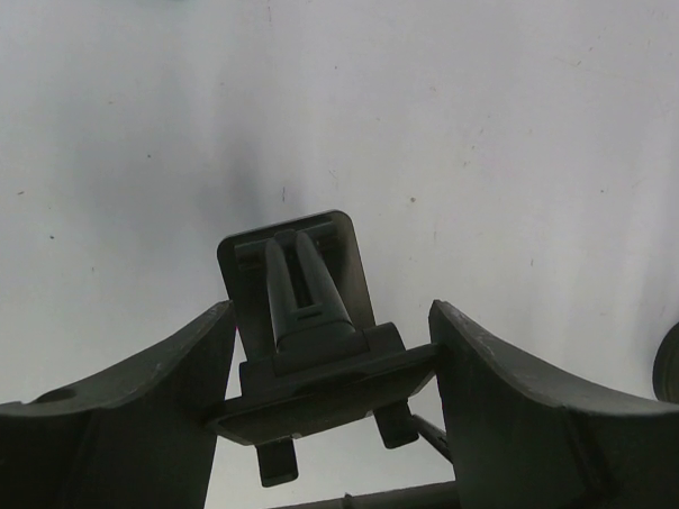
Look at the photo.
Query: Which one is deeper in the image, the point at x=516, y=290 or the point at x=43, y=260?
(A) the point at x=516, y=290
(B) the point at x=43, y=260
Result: A
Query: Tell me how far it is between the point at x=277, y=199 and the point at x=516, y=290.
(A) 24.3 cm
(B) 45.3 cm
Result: A
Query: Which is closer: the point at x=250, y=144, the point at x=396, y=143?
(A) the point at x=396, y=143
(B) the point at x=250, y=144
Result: B
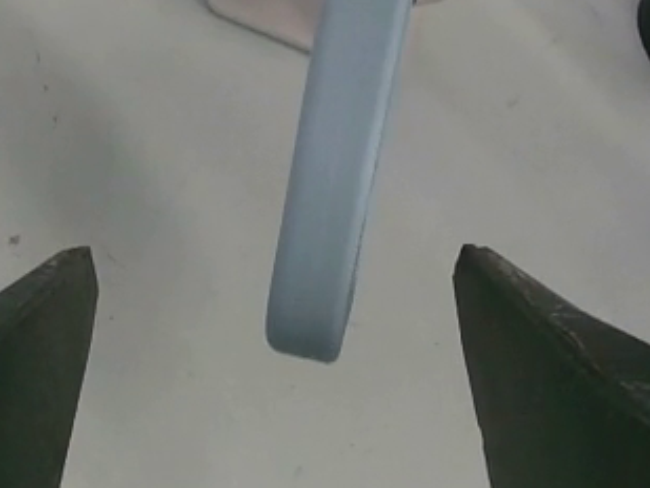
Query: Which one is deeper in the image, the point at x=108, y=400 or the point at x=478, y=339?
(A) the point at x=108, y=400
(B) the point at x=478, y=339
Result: A
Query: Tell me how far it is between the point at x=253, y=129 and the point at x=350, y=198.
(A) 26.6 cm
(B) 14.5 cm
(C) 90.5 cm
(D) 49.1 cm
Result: A
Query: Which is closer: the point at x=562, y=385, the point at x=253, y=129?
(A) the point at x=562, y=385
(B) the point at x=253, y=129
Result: A
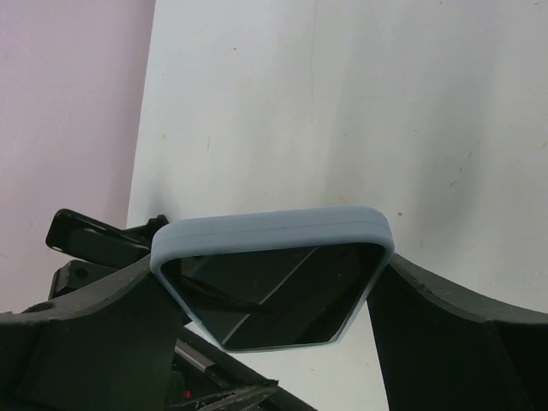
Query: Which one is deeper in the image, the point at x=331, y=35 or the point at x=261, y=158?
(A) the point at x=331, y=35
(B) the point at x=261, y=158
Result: B
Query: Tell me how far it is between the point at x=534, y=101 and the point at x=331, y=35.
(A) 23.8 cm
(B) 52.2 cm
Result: A
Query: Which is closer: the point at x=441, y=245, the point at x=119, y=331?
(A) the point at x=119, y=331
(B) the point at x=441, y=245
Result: A
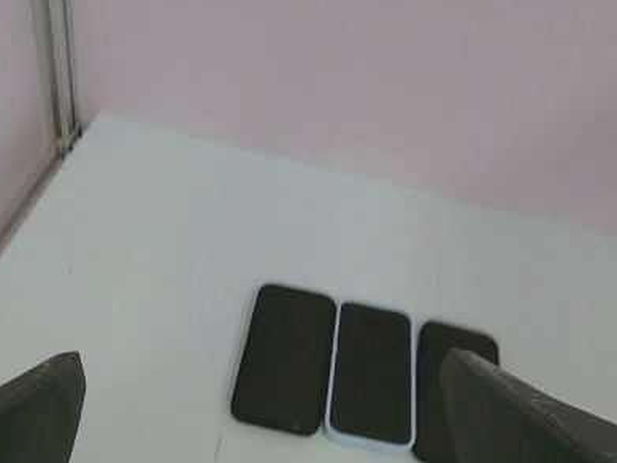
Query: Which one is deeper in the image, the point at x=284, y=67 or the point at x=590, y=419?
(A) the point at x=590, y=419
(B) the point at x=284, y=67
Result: B
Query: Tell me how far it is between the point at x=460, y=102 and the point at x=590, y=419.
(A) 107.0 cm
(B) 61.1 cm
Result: B
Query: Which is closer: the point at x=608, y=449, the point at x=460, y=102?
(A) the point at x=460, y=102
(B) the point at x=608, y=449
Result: B
